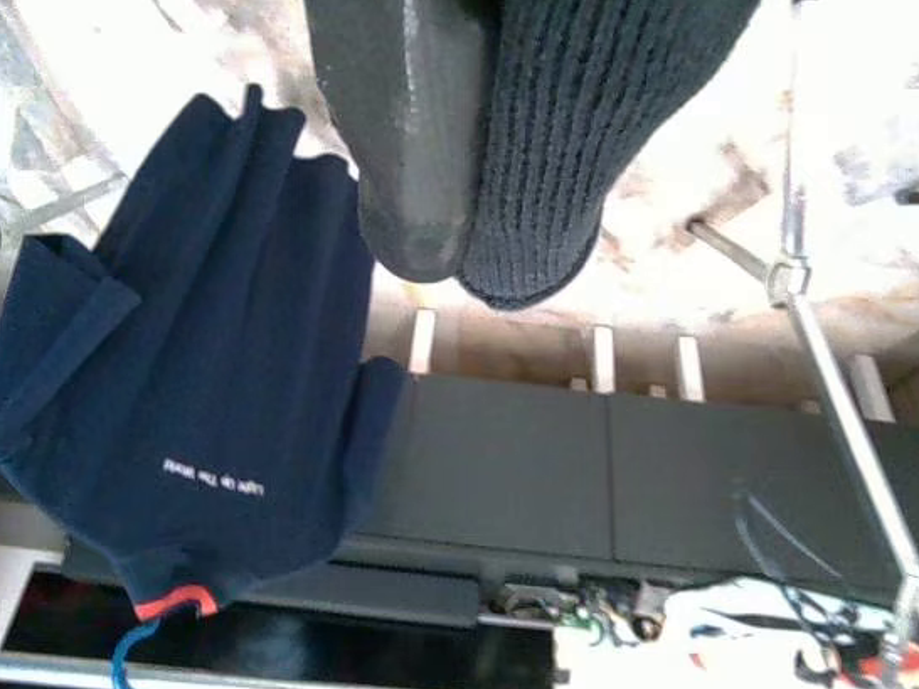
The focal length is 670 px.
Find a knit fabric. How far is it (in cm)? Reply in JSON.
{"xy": [184, 405], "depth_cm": 64.2}
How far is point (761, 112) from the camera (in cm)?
96.5
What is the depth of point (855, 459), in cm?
69.1
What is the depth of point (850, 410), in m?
0.719
